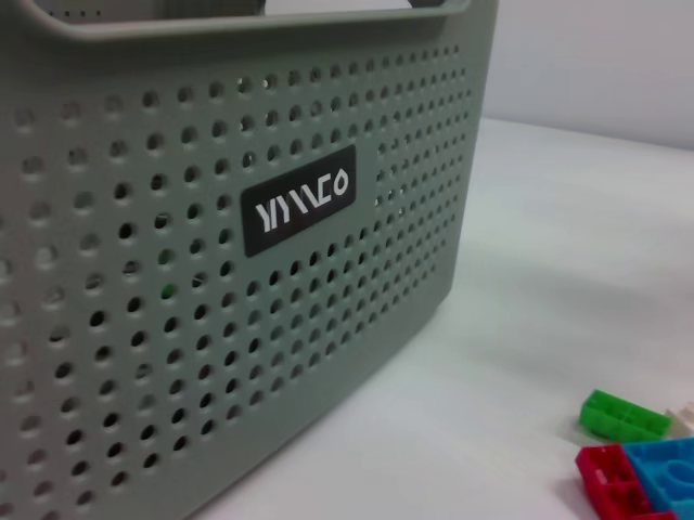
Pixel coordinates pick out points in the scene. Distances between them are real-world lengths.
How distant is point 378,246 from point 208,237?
0.10m

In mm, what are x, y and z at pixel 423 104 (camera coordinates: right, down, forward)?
(33, -65, 266)

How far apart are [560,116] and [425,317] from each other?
56.7 cm

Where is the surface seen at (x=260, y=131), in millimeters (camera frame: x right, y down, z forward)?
(-23, -38, 189)

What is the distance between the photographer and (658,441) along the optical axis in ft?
0.82

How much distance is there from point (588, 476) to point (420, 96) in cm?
15.5

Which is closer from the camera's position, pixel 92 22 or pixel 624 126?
pixel 92 22

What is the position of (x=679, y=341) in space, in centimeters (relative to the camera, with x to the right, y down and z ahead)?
(17.8, 4.0, 35.0)

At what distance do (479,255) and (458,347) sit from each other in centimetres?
12.6

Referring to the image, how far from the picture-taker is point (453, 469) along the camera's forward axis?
0.833 ft

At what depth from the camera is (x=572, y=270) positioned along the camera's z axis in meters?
0.43

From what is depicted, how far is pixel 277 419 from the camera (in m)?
0.24

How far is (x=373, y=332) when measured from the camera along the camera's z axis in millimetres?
283

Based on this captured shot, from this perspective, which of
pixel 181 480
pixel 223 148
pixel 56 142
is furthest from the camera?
pixel 181 480

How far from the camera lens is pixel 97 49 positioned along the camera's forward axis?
0.460 ft

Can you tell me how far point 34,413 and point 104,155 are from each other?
2.50 inches

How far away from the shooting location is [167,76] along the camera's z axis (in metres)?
0.16

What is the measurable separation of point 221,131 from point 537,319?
245mm

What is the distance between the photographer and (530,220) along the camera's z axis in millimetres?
513

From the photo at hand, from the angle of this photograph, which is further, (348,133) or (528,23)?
(528,23)

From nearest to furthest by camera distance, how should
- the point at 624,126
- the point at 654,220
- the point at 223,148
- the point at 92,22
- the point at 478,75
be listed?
the point at 223,148 → the point at 478,75 → the point at 92,22 → the point at 654,220 → the point at 624,126

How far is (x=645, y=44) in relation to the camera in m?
0.74
